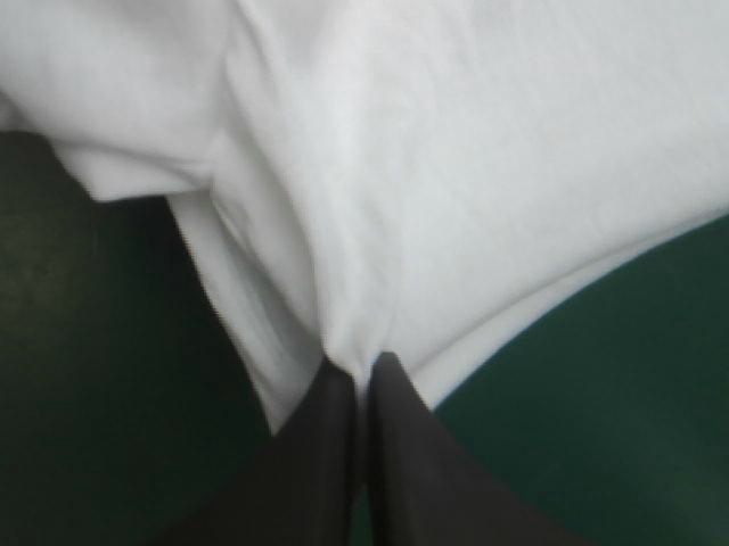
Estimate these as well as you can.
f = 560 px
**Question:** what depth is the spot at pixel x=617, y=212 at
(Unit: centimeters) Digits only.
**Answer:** 14.8

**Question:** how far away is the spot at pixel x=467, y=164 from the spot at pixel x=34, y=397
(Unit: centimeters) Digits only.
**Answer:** 12.5

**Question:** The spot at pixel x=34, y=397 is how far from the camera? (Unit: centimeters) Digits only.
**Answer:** 14.6

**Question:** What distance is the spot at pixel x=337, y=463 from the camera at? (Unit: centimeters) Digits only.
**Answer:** 7.8

